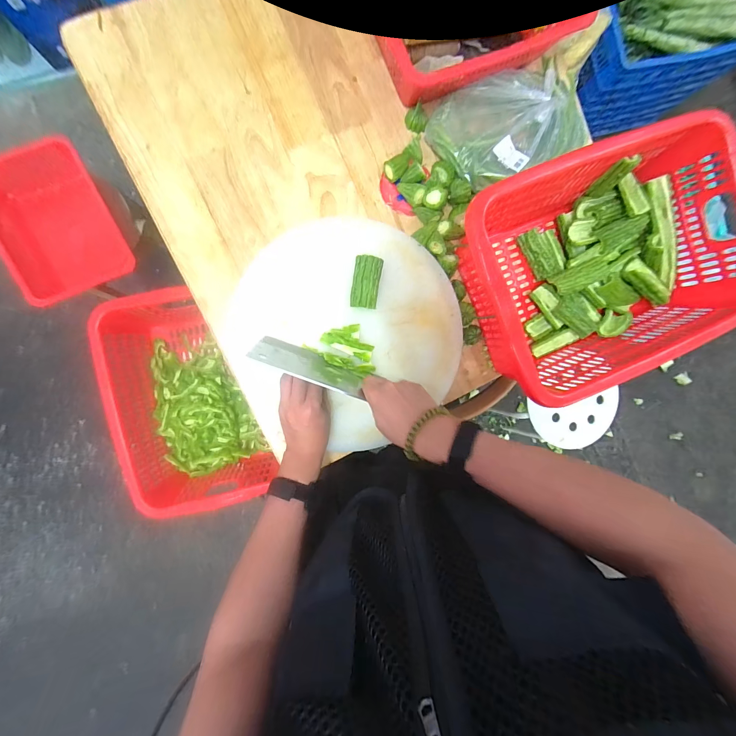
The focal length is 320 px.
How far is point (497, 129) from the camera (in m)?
0.51
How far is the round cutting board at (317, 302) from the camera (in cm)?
51.8
